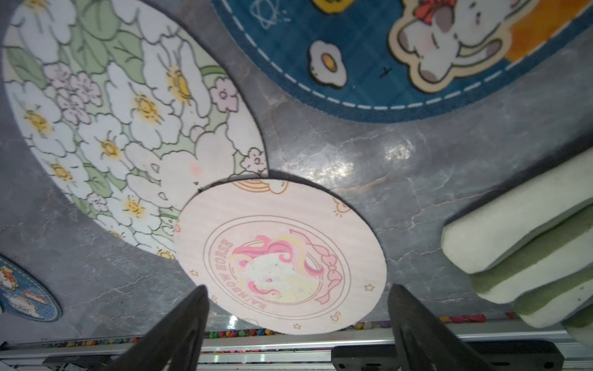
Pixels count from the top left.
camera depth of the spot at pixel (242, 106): 114mm
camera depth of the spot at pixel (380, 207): 137mm
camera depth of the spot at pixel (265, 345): 242mm
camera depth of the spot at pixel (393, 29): 91mm
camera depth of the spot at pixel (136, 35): 105mm
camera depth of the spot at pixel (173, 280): 206mm
